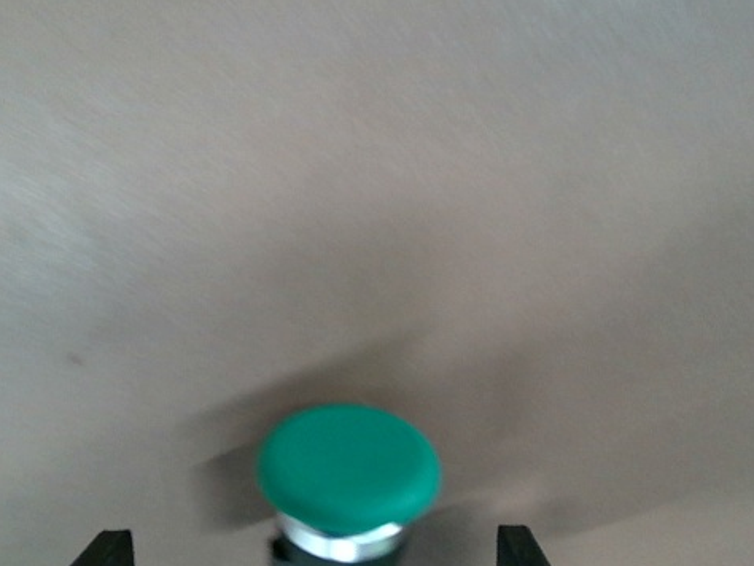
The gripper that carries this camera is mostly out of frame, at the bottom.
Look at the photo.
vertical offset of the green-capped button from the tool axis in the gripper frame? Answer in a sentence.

In the tool frame, the up-or-down offset from the tool line to the green-capped button is 1.3in up.

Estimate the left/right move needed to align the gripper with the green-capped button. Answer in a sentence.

Seen from the wrist camera, the green-capped button is offset from the fingertips by 0.3in right.

